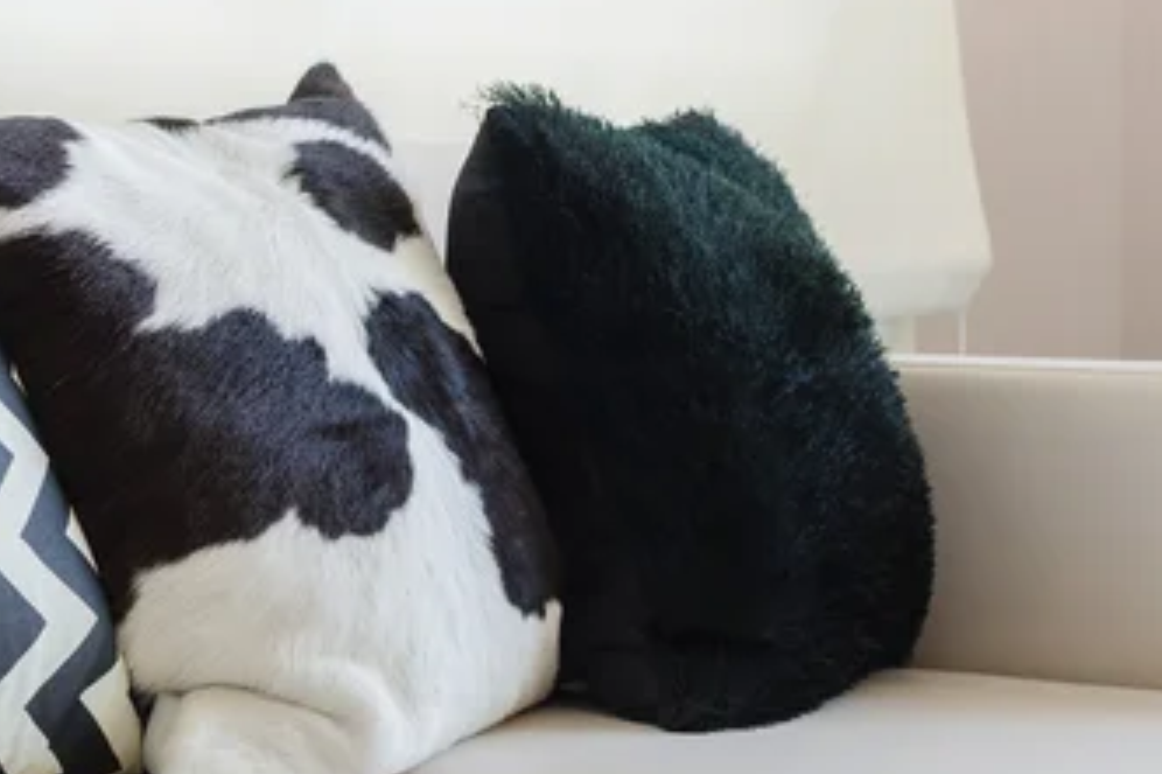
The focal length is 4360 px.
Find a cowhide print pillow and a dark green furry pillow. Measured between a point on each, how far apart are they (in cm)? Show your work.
Cowhide print pillow: pixel (257, 432), depth ~ 251.1 cm
Dark green furry pillow: pixel (694, 418), depth ~ 265.8 cm
Gap in the image plane ~ 26.7 cm
Depth gap = 265.8 - 251.1 = 14.7 cm
Distance = sqrt(gap in the image plane**2 + depth gap**2) = sqrt(26.7**2 + 14.7**2) = 30.5 cm
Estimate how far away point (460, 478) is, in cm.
259.9
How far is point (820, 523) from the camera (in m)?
2.674
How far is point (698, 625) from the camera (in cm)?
265.2
